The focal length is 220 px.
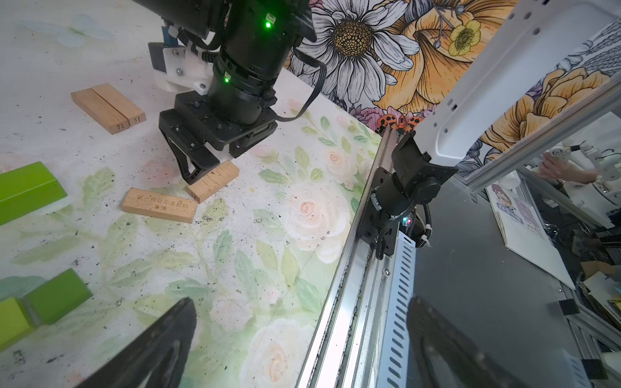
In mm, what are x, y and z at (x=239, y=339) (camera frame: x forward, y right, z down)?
(233, -68, 152)

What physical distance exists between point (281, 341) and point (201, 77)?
29.5 cm

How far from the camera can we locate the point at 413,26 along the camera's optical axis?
51.1 cm

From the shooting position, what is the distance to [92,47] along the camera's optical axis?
0.382m

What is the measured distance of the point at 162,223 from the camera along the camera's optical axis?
0.878 feet

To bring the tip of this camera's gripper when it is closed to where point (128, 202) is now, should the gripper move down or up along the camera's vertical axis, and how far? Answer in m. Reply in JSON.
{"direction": "up", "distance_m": 0.034}

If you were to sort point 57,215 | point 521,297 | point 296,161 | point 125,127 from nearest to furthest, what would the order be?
point 57,215
point 125,127
point 296,161
point 521,297

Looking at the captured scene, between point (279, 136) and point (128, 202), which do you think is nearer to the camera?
point (128, 202)

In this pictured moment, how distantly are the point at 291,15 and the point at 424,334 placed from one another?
20.4cm

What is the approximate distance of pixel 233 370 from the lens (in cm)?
21.7

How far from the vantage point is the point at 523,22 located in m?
0.208

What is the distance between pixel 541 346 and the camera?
394 millimetres

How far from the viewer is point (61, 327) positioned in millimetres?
189

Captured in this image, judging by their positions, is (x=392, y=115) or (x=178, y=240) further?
(x=392, y=115)

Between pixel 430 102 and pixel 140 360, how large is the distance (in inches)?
27.47

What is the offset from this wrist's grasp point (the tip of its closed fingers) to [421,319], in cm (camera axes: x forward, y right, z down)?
(-0.8, 4.8, -0.1)

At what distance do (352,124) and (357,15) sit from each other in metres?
0.247

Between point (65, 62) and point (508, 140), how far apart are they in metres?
0.931

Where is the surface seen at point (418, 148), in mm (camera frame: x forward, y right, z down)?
(321, 170, -52)

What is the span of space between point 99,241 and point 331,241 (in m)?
0.288

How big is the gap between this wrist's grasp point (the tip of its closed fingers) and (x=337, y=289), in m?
0.238

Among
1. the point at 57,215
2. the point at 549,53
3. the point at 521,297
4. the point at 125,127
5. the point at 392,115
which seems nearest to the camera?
the point at 549,53

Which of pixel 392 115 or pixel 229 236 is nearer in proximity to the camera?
pixel 229 236

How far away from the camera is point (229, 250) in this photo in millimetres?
281

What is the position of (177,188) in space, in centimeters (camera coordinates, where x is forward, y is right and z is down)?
(30.0, -17.2, 0.2)

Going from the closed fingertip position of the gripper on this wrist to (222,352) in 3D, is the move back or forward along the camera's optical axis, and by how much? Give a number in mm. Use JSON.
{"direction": "forward", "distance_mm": 127}

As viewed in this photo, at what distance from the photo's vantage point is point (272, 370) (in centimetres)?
22.9
